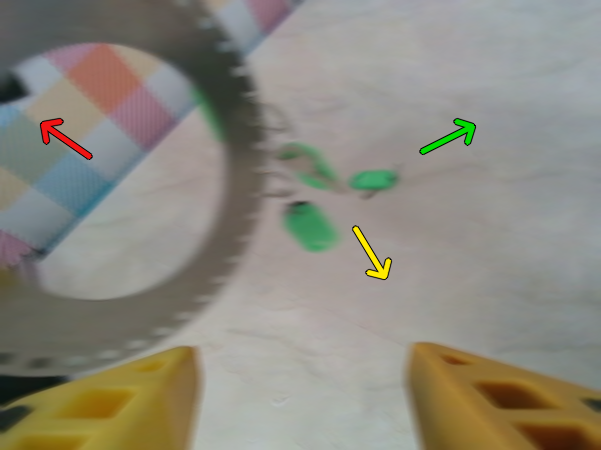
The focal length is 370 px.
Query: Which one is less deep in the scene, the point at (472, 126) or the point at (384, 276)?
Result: the point at (384, 276)
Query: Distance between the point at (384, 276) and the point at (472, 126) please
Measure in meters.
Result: 0.181 meters
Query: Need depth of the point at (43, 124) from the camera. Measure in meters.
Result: 0.594 meters
